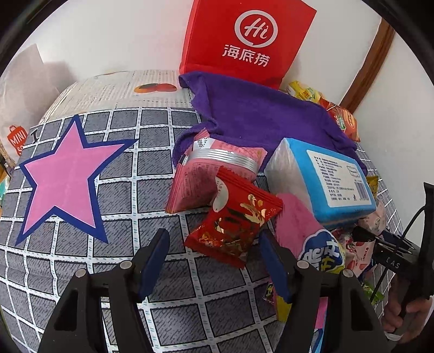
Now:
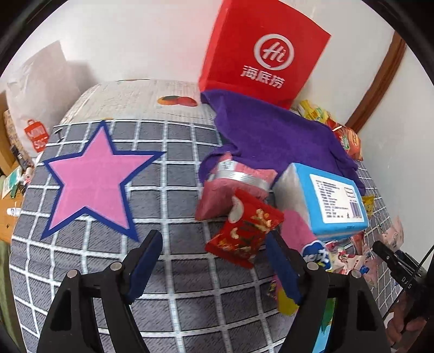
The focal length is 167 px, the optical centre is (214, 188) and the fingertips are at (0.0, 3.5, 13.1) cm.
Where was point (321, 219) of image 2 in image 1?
[325, 202]
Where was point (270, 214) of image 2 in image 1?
[263, 200]
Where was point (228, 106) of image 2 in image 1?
[208, 86]
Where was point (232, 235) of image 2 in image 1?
[216, 228]
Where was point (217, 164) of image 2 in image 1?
[191, 144]
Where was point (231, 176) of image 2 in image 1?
[207, 155]
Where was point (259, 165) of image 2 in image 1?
[243, 143]
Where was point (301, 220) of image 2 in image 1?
[300, 205]
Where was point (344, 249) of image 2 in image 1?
[350, 236]
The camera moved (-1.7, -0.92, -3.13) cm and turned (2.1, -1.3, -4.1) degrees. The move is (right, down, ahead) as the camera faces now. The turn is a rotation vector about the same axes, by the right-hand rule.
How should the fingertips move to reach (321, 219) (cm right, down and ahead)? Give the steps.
In image 1: (325, 202)
Lens distortion: too large to triangulate
Depth ≈ 14.7 cm
Right of the camera ≈ 11.3 cm
Down from the camera ≈ 3.2 cm
Offset = (right, down, depth) − fingertips = (11.3, 3.2, 14.7) − (0.0, 3.5, 13.1) = (11.3, -0.3, 1.6) cm
Would the fingertips close on that exact spot? no
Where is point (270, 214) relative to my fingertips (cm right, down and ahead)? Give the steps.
In image 1: (263, 200)
Lens distortion: small
Corrected for the turn = (263, 200) rotated by (-2.1, 1.3, 4.1) degrees = (266, 210)
Disparity in x = 266 − 270 = -4 px, too small to triangulate
Depth ≈ 14.8 cm
Right of the camera ≈ 5.2 cm
Down from the camera ≈ 2.4 cm
Offset = (right, down, depth) − fingertips = (5.2, 2.4, 14.8) − (0.0, 3.5, 13.1) = (5.2, -1.1, 1.7) cm
Would the fingertips close on that exact spot? no
